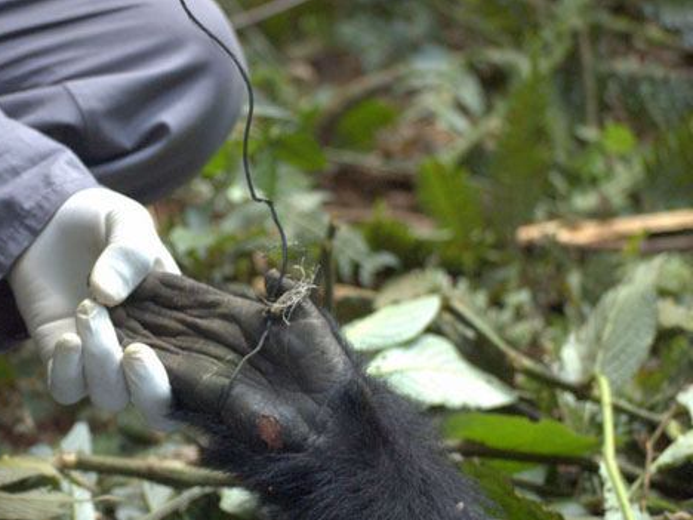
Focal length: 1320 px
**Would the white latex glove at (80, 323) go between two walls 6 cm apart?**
No.

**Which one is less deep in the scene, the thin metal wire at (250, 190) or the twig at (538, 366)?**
The thin metal wire.

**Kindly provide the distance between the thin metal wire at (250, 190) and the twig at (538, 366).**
38.5 cm.

